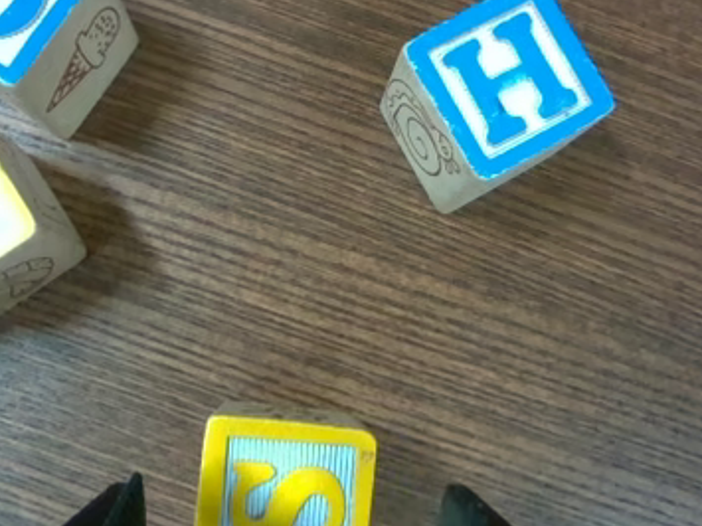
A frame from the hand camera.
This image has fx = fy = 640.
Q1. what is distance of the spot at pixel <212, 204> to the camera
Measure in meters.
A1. roughly 0.144 m

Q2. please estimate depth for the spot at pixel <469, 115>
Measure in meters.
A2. roughly 0.120 m

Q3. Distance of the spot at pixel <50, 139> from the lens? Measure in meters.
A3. roughly 0.141 m

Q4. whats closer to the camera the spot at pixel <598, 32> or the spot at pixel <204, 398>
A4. the spot at pixel <204, 398>

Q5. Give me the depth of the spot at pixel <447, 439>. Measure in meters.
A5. roughly 0.142 m

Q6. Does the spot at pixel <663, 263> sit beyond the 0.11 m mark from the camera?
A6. yes

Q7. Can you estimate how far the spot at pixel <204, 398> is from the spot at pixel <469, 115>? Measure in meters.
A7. roughly 0.080 m

